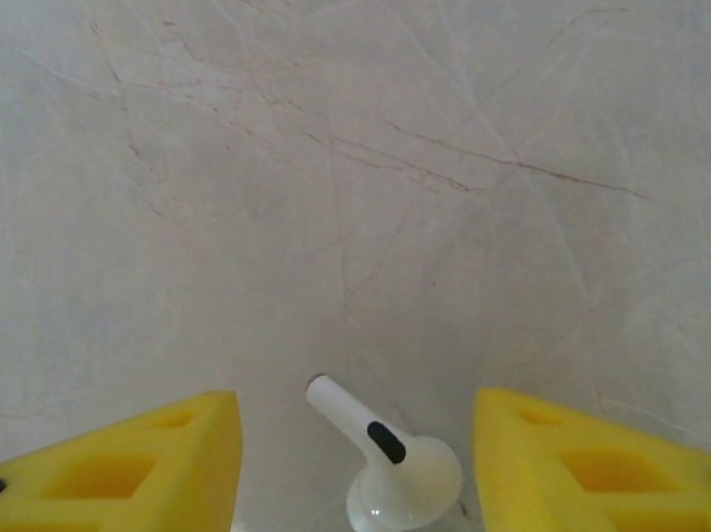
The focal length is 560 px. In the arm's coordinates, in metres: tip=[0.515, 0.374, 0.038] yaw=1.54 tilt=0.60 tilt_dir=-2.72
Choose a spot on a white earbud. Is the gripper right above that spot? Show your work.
White earbud: at (410, 482)
Spot straight below the gripper: (375, 397)
Offset right in the picture ≈ 0.007 m
Offset up in the picture ≈ -0.013 m
Picture right, in the arm's axes = (cos(yaw), sin(yaw)) = (cos(1.54), sin(1.54)) = (0.031, 1.000)
Picture up, in the arm's axes = (-sin(yaw), cos(yaw)) = (-1.000, 0.031)
Move = offset right × picture right + offset up × picture up = 0.007 × (0.031, 1.000) + (-0.013) × (-1.000, 0.031) = (0.013, 0.007) m
Target = tip + move = (0.515, 0.374) + (0.013, 0.007) = (0.528, 0.381) m
Distance to move = √(0.013² + 0.007²) = 0.015 m
Lined up (within 0.02 m)? 0.015 < 0.02, so yes
